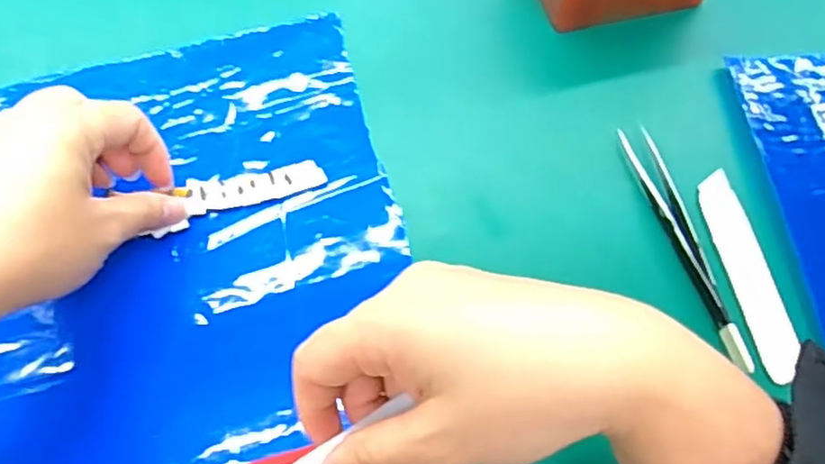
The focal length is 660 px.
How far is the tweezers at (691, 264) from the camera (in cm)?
30.3
